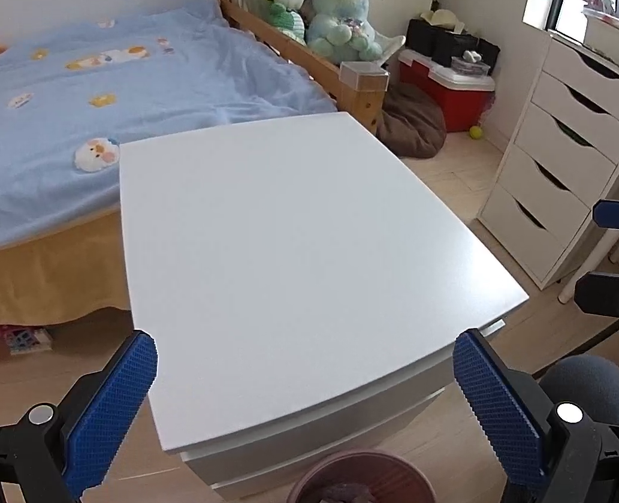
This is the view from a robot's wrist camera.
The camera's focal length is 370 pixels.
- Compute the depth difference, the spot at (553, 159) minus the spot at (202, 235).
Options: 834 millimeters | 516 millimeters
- 516 millimeters
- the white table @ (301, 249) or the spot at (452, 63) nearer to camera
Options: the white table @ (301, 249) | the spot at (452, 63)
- the white table @ (301, 249)
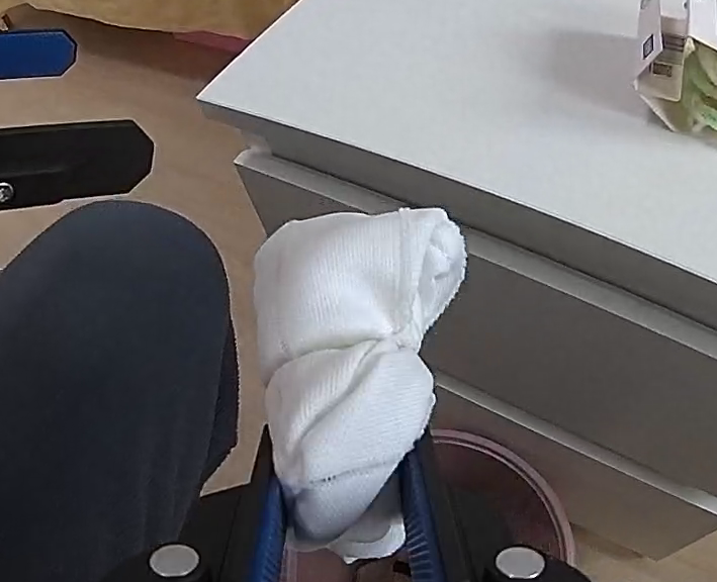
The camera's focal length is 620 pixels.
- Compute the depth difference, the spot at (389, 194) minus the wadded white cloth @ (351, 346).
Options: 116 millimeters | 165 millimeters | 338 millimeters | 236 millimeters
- 165 millimeters
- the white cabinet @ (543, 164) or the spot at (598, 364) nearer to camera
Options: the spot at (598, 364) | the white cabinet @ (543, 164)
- the white cabinet @ (543, 164)
